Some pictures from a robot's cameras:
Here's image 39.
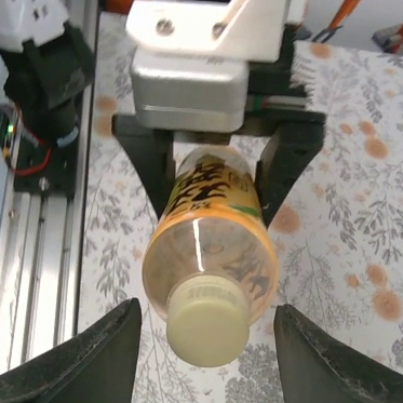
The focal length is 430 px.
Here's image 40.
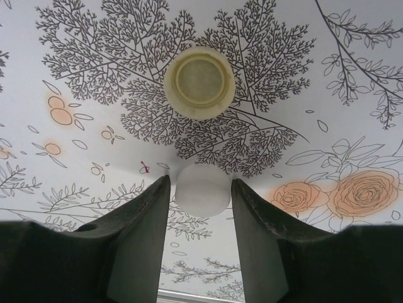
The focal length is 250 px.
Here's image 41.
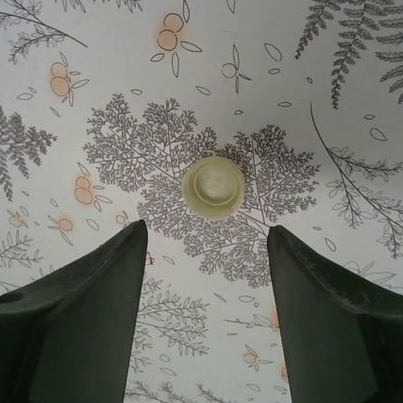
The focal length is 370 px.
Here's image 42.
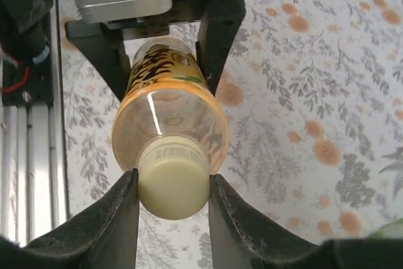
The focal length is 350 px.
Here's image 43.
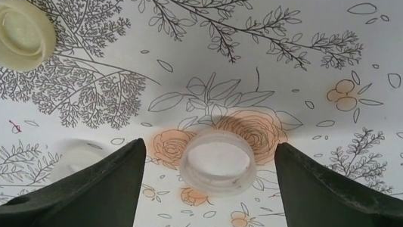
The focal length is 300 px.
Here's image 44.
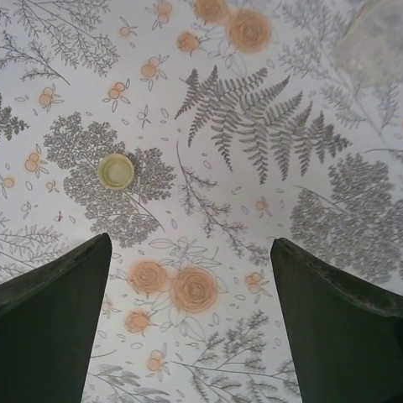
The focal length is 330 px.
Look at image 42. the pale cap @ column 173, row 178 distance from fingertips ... 1.1 cm.
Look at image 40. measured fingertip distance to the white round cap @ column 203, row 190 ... 1.2 cm.
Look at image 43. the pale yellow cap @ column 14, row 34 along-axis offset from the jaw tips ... 3.2 cm.
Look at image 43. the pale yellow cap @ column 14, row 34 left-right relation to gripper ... Left.
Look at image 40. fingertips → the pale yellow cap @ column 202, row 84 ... 6.0 cm.
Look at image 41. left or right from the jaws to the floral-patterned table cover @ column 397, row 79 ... Right.
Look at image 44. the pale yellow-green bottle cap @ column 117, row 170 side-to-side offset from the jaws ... Left by 6.6 cm.
